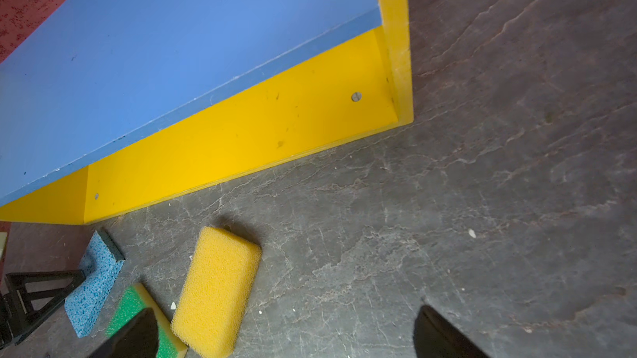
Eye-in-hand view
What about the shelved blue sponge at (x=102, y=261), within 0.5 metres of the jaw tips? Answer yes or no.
Yes

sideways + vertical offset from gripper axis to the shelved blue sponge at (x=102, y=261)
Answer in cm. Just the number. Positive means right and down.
[-26.4, 18.8]

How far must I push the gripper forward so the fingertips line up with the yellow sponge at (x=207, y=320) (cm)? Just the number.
11.6

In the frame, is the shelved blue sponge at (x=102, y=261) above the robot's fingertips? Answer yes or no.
Yes

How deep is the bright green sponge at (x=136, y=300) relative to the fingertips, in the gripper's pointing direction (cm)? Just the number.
16.5

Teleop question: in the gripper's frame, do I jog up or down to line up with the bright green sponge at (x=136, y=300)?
down

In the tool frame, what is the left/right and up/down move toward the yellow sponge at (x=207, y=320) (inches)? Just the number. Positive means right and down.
[-3.1, 6.1]

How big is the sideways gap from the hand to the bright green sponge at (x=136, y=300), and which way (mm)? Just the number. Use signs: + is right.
-183

